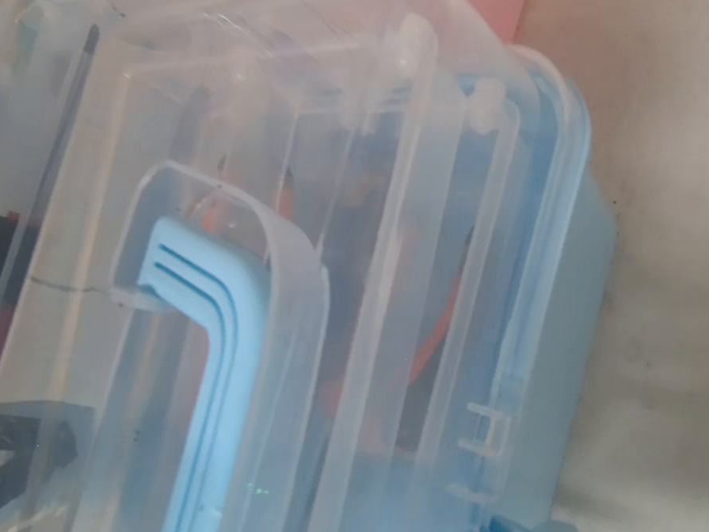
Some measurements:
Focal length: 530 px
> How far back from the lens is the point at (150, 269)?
13.1 centimeters
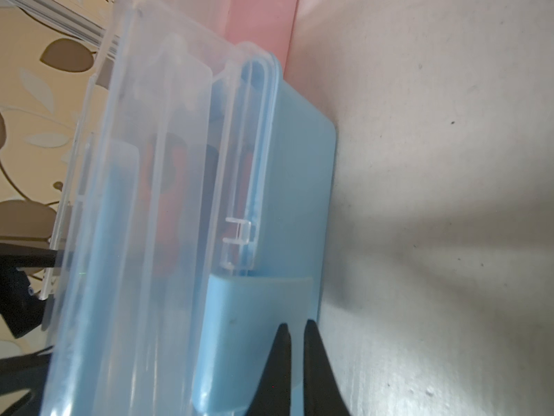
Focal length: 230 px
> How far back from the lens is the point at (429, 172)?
11.6 centimeters
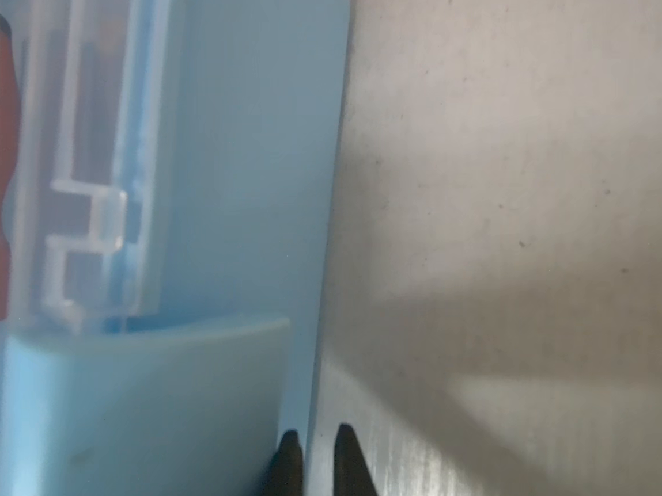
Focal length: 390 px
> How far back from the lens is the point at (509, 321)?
9.8 centimeters
